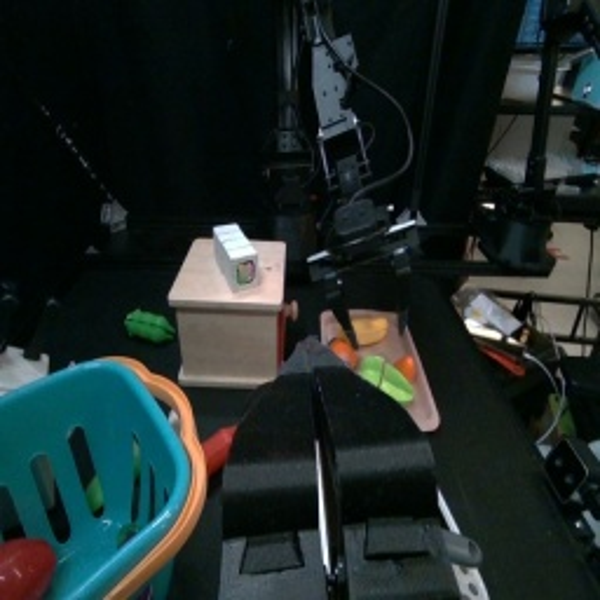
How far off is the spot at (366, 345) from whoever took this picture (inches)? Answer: About 25.0 inches
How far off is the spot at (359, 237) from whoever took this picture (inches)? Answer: About 18.2 inches
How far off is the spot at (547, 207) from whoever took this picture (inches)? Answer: About 29.9 inches
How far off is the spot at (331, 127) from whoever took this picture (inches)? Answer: About 19.8 inches
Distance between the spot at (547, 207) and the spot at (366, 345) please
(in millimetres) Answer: About 466 millimetres
